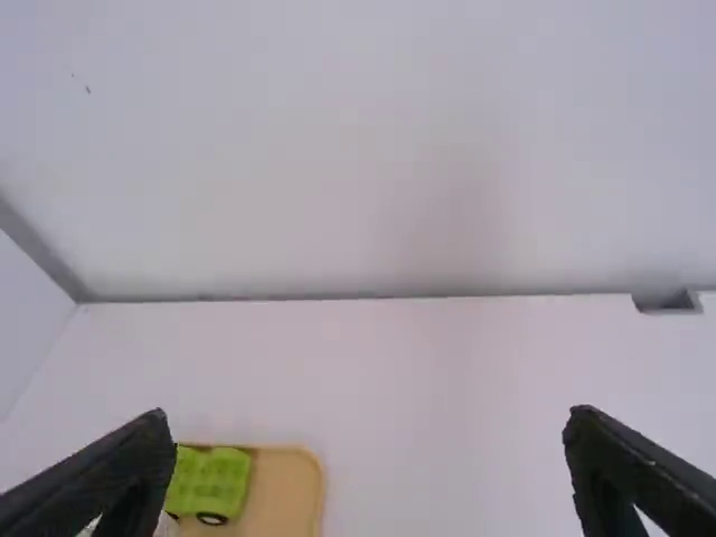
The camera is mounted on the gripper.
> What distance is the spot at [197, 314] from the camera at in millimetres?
567 millimetres
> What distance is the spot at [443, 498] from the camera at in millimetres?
379 millimetres
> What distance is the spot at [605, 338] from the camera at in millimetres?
464 millimetres
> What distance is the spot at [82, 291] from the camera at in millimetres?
620 millimetres
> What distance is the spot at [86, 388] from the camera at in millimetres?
511 millimetres
